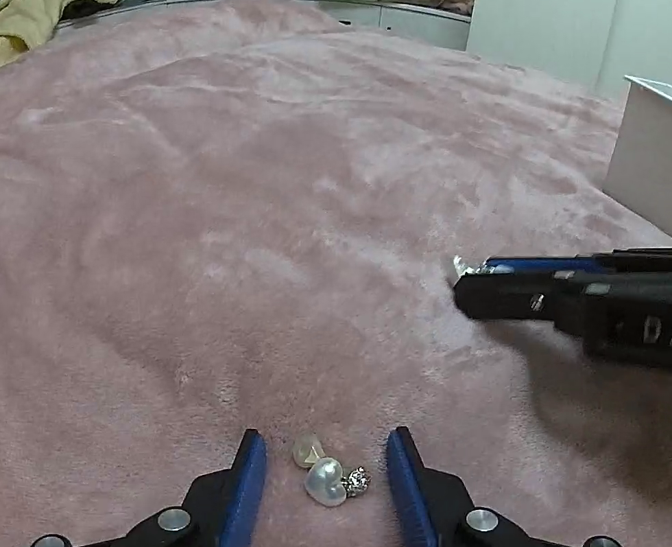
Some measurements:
What depth does the camera see the spot at (123,154) at?
1. 20.0 cm 2. 78.8 cm 3. 39.7 cm
1.

How far away from the viewer does the spot at (3,185) sit?
1. 17.1 cm 2. 28.1 cm
1.

Does the spot at (428,401) lie beyond 20 cm of the camera?
1. Yes 2. No
2.

I need to know which of the spot at (314,303) and the spot at (549,96) is farther from the camera.
1. the spot at (314,303) 2. the spot at (549,96)
2.

distance camera the spot at (234,370)
1. 5.9 cm 2. 23.1 cm 3. 11.7 cm
3.

What distance is the spot at (79,298) from the camera at?
1. 33.2 cm 2. 20.6 cm 3. 53.5 cm 4. 12.8 cm
4.

How far from the spot at (549,96) is the spot at (314,303)?
1. 26.2 cm 2. 78.5 cm 3. 45.3 cm 4. 136.0 cm
3.

